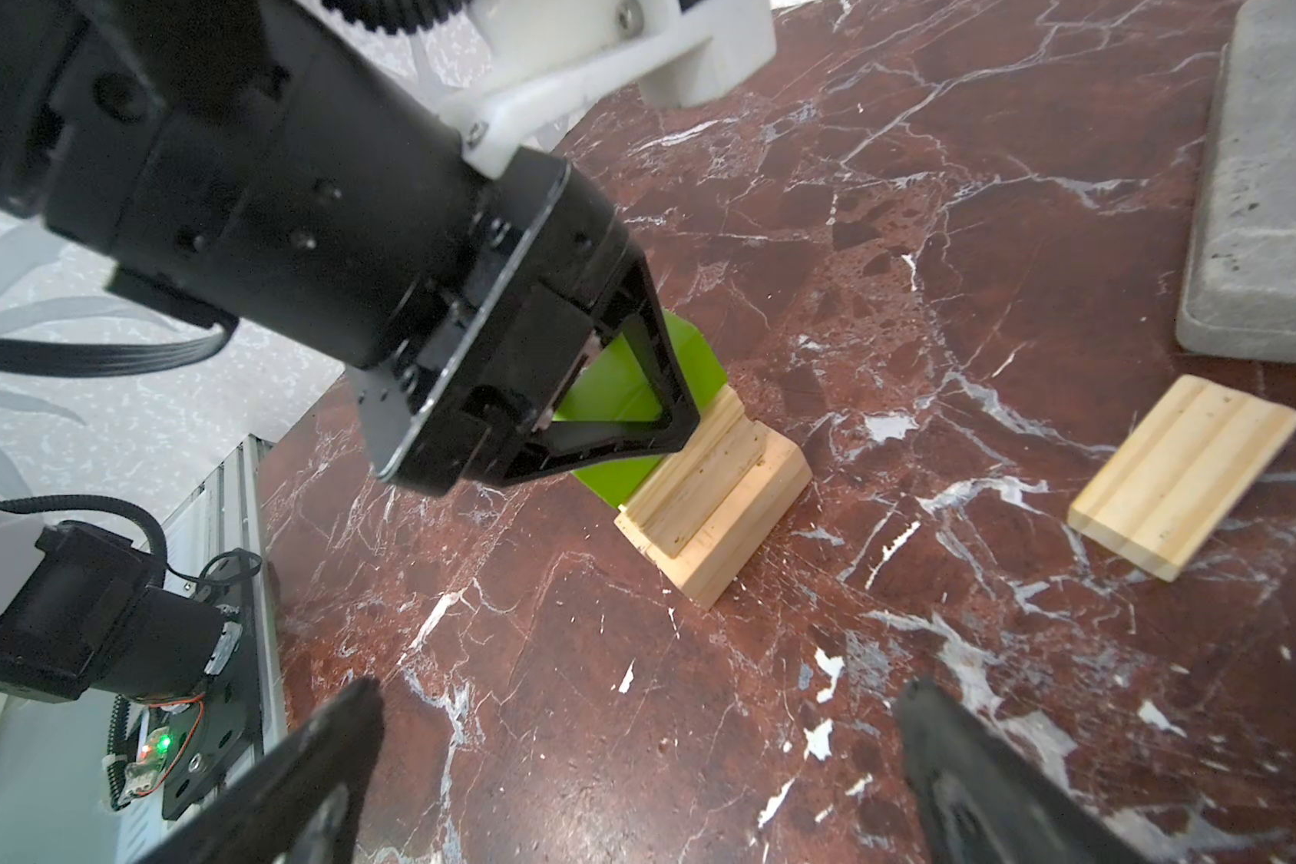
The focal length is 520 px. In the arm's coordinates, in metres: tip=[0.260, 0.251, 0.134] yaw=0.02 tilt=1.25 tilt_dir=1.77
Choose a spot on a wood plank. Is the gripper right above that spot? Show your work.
Wood plank: pixel (1188, 462)
Going straight down, the gripper lands at: (809, 797)
Offset right in the picture ≈ 0.141 m
Offset up in the picture ≈ 0.069 m
Picture right, in the arm's axes = (cos(yaw), sin(yaw)) = (cos(0.02), sin(0.02)) = (1.000, 0.020)
Picture up, in the arm's axes = (-sin(yaw), cos(yaw)) = (-0.020, 1.000)
Move = offset right × picture right + offset up × picture up = 0.141 × (1.000, 0.020) + 0.069 × (-0.020, 1.000) = (0.140, 0.072) m
Goal = tip + move = (0.260, 0.251) + (0.140, 0.072) = (0.400, 0.323) m
Length of the move = √(0.140² + 0.072²) = 0.157 m
Lined up (within 0.02 m)? 0.157 ≥ 0.02, so no
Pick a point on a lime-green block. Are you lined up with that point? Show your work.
Lime-green block: pixel (609, 395)
Going straight down, the gripper lands at: (809, 797)
Offset right in the picture ≈ -0.015 m
Offset up in the picture ≈ 0.091 m
Picture right, in the arm's axes = (cos(yaw), sin(yaw)) = (cos(0.02), sin(0.02)) = (1.000, 0.020)
Picture up, in the arm's axes = (-sin(yaw), cos(yaw)) = (-0.020, 1.000)
Move = offset right × picture right + offset up × picture up = -0.015 × (1.000, 0.020) + 0.091 × (-0.020, 1.000) = (-0.017, 0.091) m
Goal = tip + move = (0.260, 0.251) + (-0.017, 0.091) = (0.243, 0.342) m
Length of the move = √((-0.017)² + 0.091²) = 0.093 m
Lined up (within 0.02 m)? 0.093 ≥ 0.02, so no
